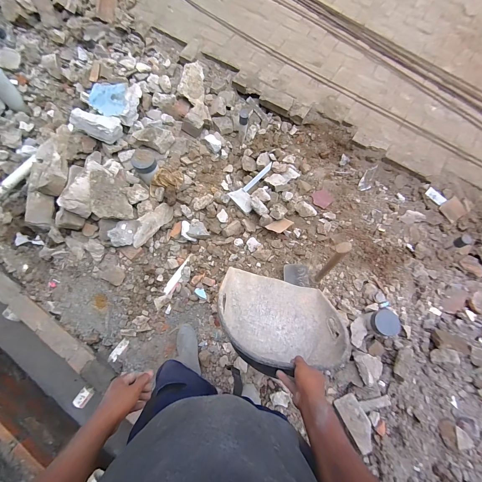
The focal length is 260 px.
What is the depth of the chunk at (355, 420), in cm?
117.9
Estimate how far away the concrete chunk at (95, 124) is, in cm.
142.3
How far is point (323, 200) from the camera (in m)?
1.544
